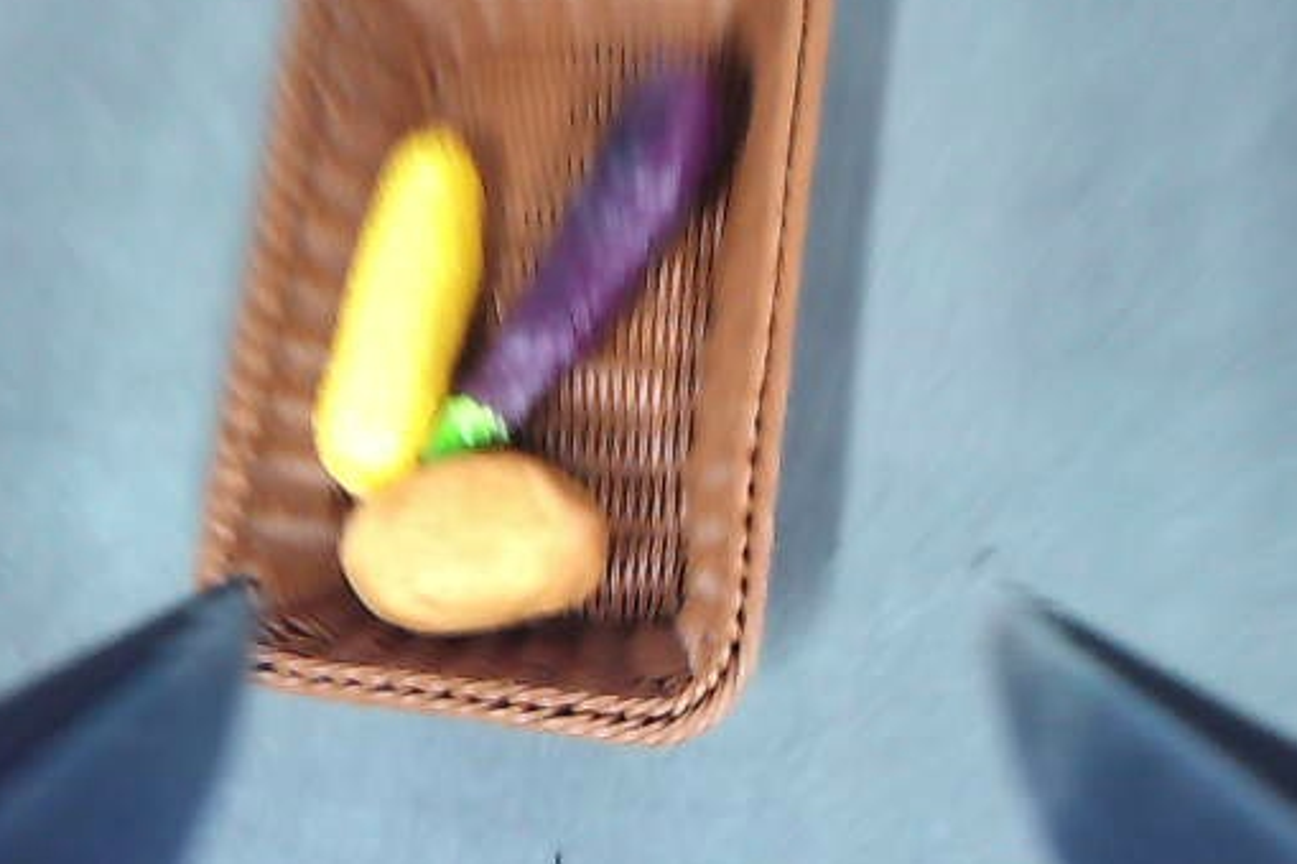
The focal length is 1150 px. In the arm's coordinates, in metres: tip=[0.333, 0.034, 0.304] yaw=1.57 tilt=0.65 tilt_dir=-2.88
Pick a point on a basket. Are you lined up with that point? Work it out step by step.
Basket: at (551, 8)
Where the gripper would land if lowered vertically: (791, 659)
Error right in the image ~ -0.086 m
Error up in the image ~ 0.247 m
Image right, in the arm's axes = (cos(yaw), sin(yaw)) = (cos(1.57), sin(1.57)) = (0.001, 1.000)
Image up, in the arm's axes = (-sin(yaw), cos(yaw)) = (-1.000, 0.001)
Move = error right * image right + error up * image up = -0.086 * (0.001, 1.000) + 0.247 * (-1.000, 0.001) = (-0.247, -0.086) m
Goal = tip + move = (0.333, 0.034) + (-0.247, -0.086) = (0.086, -0.052) m
Length of the move = sqrt((-0.247)**2 + (-0.086)**2) = 0.262 m
Lined up (within 0.02 m)? 0.262 >= 0.02, so no
